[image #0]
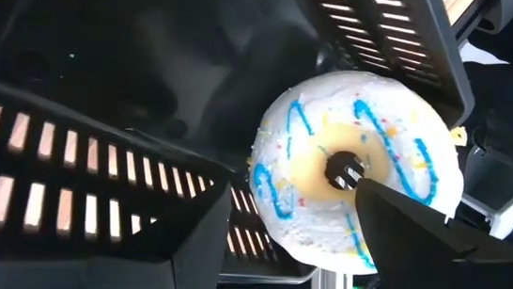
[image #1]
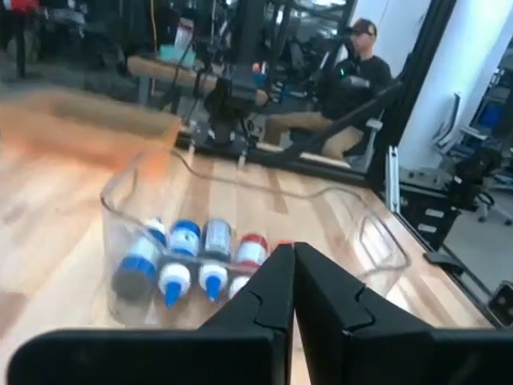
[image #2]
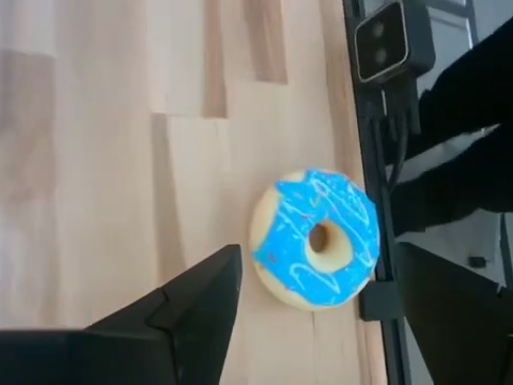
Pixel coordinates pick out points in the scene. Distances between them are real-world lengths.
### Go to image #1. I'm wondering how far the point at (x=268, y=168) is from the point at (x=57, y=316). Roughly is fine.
Roughly 55 centimeters.

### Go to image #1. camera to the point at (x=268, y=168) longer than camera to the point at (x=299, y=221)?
Yes.

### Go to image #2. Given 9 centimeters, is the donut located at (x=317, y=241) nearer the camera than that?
No.

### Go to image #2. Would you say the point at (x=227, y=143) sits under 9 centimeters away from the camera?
No.

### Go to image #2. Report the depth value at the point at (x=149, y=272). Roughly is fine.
Roughly 18 centimeters.

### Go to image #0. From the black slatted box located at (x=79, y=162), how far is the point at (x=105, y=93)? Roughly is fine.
Roughly 3 centimeters.

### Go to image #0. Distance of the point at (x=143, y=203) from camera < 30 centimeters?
Yes.

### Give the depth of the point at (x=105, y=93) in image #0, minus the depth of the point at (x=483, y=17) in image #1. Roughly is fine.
-404 centimeters.

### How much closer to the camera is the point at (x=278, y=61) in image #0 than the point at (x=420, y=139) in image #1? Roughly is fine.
467 centimeters.

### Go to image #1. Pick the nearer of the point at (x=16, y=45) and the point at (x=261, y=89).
The point at (x=261, y=89).

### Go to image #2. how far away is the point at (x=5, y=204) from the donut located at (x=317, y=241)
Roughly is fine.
Roughly 16 centimeters.

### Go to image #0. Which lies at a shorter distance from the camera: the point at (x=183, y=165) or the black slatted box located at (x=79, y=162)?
The black slatted box located at (x=79, y=162).

